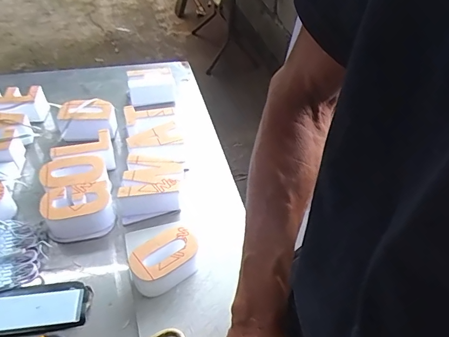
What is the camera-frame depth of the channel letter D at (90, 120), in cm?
66.0
